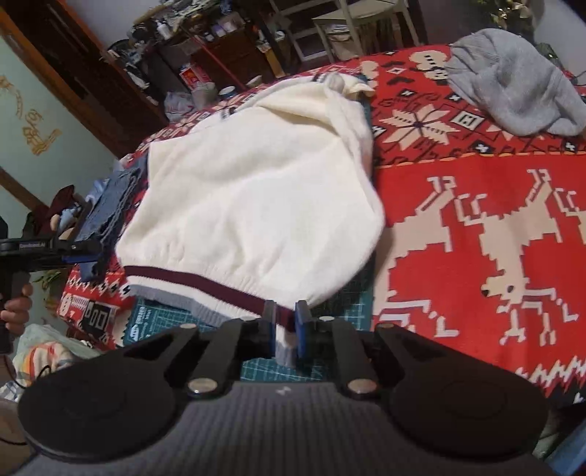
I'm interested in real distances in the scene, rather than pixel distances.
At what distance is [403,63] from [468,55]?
5.61 inches

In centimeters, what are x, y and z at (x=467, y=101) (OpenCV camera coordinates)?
(23.3, -17.4, 24.9)

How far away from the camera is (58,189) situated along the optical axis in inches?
50.52

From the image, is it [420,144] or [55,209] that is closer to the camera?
[420,144]

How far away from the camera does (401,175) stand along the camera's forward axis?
0.245 meters

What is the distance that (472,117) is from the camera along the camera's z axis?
23.6 cm

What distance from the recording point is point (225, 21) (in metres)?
1.407

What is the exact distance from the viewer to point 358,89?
0.312 m

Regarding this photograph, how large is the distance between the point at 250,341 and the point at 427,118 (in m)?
0.310

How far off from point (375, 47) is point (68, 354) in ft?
6.113

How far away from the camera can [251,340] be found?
89 millimetres

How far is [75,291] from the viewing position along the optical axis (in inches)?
17.21

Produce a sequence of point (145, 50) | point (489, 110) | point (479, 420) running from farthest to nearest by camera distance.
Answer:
point (145, 50)
point (489, 110)
point (479, 420)

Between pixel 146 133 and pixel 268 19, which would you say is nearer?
pixel 268 19

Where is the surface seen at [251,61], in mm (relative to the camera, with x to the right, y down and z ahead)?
(-225, -1274, 1628)

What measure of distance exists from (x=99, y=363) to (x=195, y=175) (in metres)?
0.318

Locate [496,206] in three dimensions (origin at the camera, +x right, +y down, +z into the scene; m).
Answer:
(0.185, -0.029, 0.180)

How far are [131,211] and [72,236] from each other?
91.8cm

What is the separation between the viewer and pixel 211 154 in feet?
1.110

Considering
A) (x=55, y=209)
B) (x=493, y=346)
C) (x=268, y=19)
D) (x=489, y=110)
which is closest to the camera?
(x=493, y=346)

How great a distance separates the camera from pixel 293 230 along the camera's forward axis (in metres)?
0.229

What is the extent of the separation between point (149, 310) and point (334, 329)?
0.946ft

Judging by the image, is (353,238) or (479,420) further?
(353,238)
